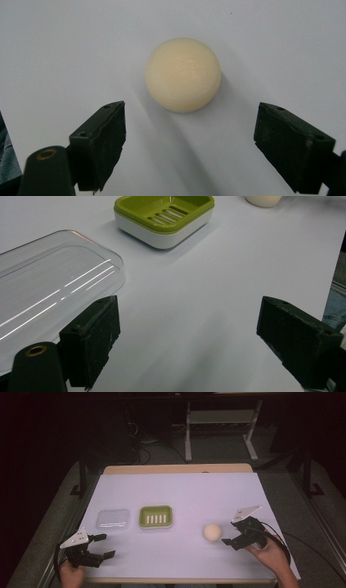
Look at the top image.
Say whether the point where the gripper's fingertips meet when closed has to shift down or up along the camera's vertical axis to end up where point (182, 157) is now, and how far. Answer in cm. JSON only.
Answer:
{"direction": "down", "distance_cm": 4.6}

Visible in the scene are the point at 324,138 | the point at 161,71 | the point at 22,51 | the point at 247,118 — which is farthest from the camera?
the point at 22,51

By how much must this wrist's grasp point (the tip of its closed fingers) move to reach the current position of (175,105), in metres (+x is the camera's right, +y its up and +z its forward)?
(-0.006, 0.000, 0.033)

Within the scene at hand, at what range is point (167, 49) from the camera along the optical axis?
153 millimetres

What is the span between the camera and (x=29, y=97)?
17.4 centimetres

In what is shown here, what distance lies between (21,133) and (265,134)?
201mm

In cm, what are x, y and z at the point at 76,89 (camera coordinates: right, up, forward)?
(-9.6, 0.8, 17.6)

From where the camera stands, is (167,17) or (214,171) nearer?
(214,171)

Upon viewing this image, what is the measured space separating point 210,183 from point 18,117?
7.38 inches

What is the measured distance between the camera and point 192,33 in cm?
19.8

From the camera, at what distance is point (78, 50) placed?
19.1 cm

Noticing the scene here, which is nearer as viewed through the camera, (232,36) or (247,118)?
(247,118)

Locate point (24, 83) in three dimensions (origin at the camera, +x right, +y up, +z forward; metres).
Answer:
(-0.150, 0.014, 0.178)

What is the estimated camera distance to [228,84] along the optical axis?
0.18m

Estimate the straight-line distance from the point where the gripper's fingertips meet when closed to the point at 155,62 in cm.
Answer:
5.6

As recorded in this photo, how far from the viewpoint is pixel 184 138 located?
16.2 centimetres

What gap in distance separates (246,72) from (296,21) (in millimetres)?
93

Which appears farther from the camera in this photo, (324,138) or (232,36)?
(232,36)

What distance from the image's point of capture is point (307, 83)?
0.18 meters

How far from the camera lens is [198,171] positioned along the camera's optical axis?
153 millimetres

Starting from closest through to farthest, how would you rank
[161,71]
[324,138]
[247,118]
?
[324,138], [161,71], [247,118]

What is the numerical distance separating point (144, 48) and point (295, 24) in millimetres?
176

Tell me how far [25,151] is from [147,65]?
0.13 meters

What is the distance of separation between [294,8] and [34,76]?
30.1cm

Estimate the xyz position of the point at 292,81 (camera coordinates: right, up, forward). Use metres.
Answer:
(0.123, 0.016, 0.181)

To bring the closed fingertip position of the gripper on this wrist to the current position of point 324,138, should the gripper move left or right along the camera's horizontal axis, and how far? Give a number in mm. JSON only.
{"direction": "right", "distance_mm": 46}

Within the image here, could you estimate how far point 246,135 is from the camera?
0.16 meters
